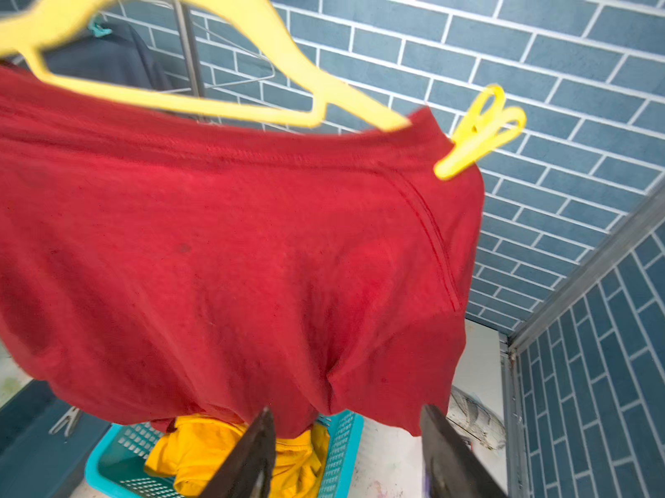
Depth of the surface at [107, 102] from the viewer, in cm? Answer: 16.6 cm
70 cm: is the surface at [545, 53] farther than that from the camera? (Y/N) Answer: N
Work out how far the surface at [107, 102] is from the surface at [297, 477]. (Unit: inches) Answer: 19.7 in
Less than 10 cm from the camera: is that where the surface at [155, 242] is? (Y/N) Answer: N
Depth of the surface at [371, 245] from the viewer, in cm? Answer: 20.9 cm
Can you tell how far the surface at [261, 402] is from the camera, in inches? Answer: 11.7 in
